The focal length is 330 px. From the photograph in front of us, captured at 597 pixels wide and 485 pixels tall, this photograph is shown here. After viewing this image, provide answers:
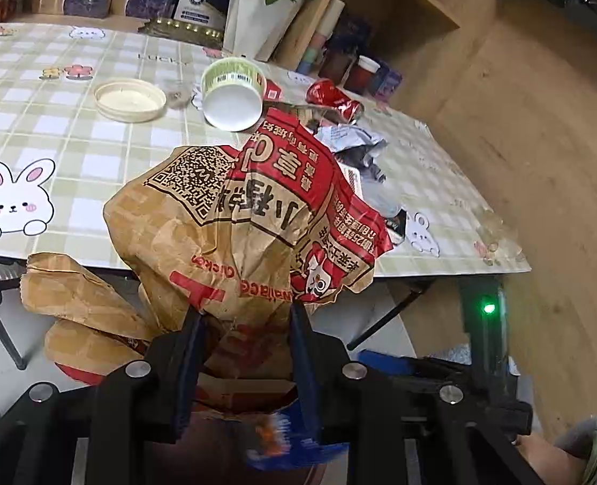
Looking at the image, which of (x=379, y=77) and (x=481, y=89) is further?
(x=379, y=77)

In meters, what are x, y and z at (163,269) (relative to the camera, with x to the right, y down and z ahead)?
(-0.048, 0.010, 0.110)

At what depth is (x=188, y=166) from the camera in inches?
4.96

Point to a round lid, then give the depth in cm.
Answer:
[130,99], 33.9 cm

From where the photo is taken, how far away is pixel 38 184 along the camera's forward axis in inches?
8.23

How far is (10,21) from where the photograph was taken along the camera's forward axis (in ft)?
1.332

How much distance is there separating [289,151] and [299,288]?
5.3 cm

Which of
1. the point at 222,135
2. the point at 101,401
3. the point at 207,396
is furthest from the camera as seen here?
the point at 222,135

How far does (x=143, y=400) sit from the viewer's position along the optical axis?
0.067 meters

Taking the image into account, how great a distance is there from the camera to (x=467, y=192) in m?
0.713

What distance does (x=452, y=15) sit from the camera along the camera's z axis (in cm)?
68.6

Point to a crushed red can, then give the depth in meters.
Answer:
(333, 98), 0.563 meters

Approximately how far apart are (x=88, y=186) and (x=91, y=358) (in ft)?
0.629

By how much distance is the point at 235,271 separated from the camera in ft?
0.366

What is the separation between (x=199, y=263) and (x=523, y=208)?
89.3 cm

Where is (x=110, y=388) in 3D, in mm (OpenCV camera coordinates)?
(-43, 36, 64)

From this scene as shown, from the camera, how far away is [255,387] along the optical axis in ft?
0.420

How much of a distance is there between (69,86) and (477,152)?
98.3 centimetres

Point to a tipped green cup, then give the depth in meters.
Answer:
(234, 92), 0.342 meters

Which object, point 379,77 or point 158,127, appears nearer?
point 158,127
